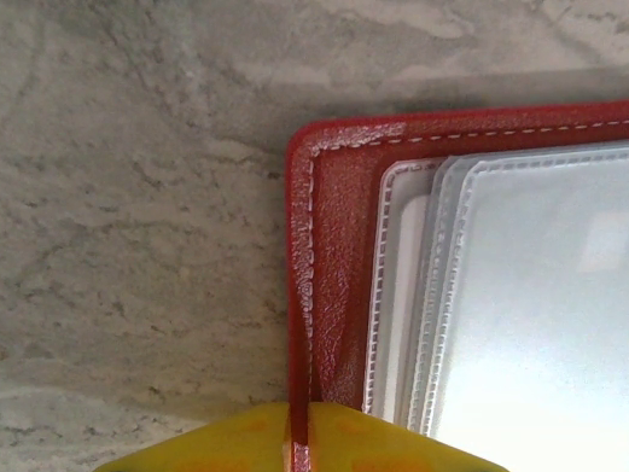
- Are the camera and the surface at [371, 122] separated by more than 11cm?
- no
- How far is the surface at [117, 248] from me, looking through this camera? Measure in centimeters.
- 7cm
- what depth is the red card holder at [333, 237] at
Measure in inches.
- 3in
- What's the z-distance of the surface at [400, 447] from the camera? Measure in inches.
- 3in
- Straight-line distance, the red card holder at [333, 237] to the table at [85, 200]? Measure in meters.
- 0.04m
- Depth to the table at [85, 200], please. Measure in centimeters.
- 7cm
